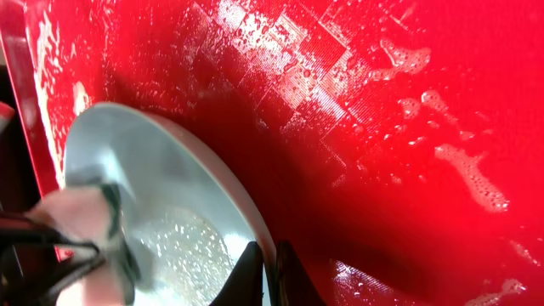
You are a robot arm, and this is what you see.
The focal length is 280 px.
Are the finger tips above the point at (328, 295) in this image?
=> yes
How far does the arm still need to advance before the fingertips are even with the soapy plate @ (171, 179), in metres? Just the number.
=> 0.042
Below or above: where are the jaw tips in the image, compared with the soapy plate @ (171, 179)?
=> below
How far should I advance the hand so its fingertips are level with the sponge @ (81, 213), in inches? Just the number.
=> 2.3
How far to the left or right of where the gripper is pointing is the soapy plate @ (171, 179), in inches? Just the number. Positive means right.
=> -1.9
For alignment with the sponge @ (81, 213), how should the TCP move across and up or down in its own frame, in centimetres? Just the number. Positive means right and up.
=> -11.1, -2.9
